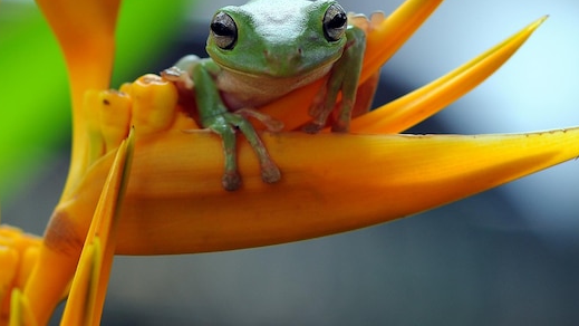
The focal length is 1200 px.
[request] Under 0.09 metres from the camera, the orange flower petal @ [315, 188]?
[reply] no
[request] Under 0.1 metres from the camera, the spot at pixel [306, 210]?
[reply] no
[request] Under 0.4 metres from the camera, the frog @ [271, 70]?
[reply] yes
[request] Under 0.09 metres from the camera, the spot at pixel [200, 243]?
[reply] no
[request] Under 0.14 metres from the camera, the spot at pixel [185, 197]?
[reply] no
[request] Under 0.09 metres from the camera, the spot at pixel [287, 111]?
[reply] no
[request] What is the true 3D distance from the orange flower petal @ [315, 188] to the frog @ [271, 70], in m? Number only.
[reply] 0.022
